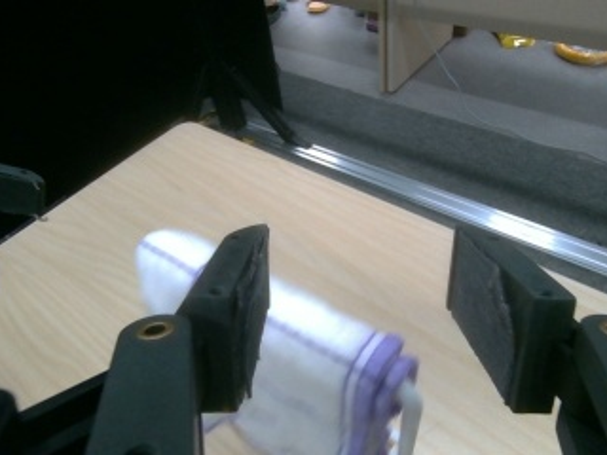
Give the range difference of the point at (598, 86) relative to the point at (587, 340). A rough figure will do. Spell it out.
one hundred fifty-three centimetres

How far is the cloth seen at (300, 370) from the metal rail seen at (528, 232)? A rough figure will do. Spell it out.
one hundred eighteen centimetres

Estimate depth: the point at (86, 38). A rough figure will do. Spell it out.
one hundred thirteen centimetres

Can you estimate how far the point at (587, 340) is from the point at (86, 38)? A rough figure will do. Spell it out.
one hundred thirty-five centimetres

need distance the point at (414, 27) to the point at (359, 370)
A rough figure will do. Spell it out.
one hundred seventy-eight centimetres

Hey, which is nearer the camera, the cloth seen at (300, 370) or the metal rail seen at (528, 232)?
the cloth

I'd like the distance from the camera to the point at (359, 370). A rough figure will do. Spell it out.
fourteen centimetres

